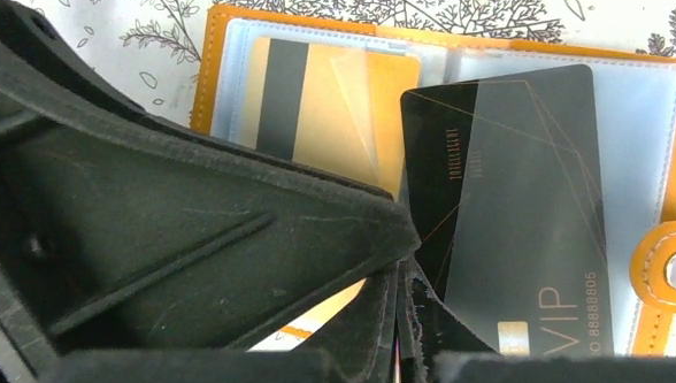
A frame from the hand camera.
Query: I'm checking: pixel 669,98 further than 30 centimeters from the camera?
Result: no
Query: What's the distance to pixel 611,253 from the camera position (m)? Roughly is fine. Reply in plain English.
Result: The estimated depth of pixel 611,253 from the camera is 0.13 meters.
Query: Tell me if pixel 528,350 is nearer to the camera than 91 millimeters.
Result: no
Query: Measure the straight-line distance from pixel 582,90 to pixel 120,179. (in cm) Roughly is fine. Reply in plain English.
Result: In the real scene, pixel 582,90 and pixel 120,179 are separated by 12 centimeters, point to point.
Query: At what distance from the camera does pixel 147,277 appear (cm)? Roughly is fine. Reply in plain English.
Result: Measured from the camera, pixel 147,277 is 11 centimeters away.
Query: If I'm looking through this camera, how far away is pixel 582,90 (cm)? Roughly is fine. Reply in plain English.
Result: Along the camera's viewing axis, pixel 582,90 is 13 centimeters out.
